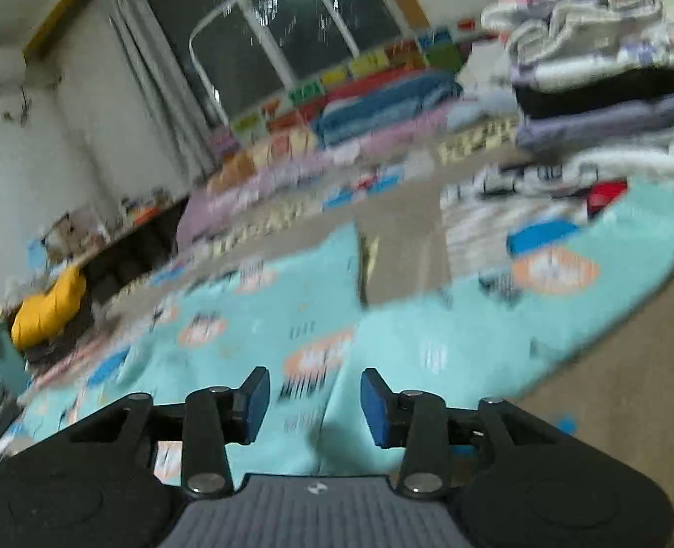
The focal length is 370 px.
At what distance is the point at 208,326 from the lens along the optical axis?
1.334 feet

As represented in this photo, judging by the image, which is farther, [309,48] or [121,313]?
[309,48]

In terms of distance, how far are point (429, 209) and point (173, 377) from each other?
357 millimetres

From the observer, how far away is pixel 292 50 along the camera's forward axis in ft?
5.24

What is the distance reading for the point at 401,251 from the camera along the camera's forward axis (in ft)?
1.25

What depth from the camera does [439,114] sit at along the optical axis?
3.670ft

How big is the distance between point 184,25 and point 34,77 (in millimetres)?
1262

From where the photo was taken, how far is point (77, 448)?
54 millimetres

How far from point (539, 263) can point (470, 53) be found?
4.984 ft

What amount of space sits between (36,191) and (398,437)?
2.44 meters

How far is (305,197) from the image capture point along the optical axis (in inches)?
38.92

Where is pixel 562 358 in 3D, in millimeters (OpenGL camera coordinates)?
(114, -41, -157)

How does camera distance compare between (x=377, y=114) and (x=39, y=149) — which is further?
(x=39, y=149)

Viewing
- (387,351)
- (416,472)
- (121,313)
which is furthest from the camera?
(121,313)

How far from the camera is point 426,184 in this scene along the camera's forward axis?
1.885 ft

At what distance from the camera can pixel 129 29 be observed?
1497 mm

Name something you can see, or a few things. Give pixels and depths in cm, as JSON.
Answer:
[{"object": "garment", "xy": [419, 341], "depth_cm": 21.6}]

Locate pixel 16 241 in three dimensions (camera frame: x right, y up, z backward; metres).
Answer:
(-1.748, 0.205, -1.451)
